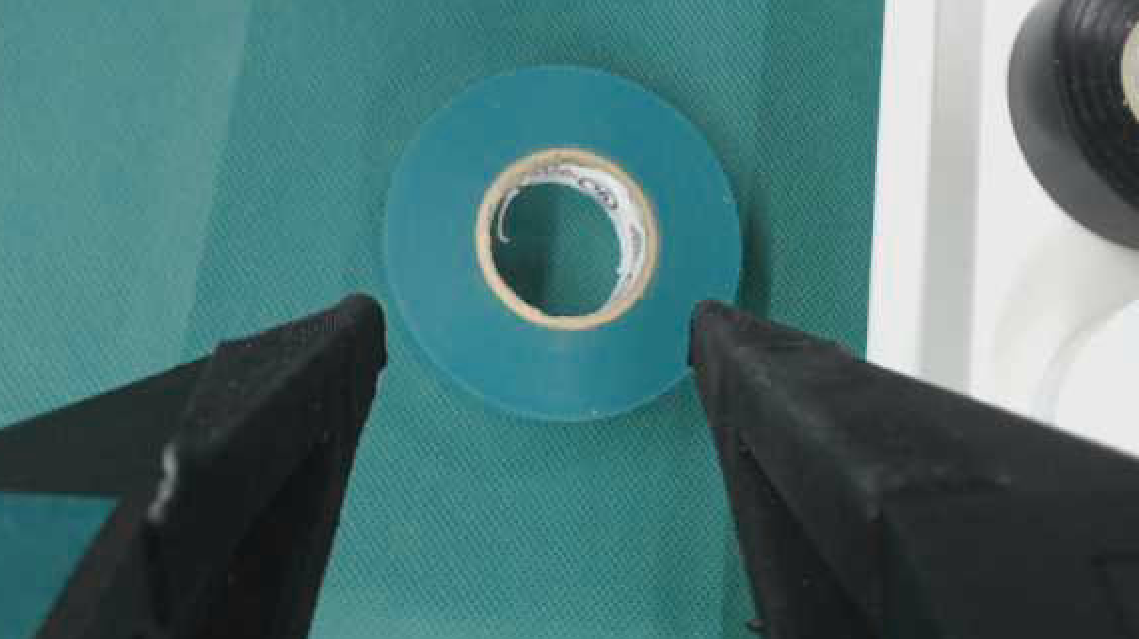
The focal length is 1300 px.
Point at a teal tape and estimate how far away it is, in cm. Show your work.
Position in the image: (532, 368)
Edge pixels: (468, 388), (650, 92)
Apparent span = √((650 - 468)² + (388 - 92)²) = 347 px
Real span ≈ 7.1 cm
Depth = focal length · real span / apparent span = 1300 · 7.1 / 347 = 26.6 cm
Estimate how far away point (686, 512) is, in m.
0.271
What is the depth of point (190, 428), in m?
0.102
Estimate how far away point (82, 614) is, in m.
0.077
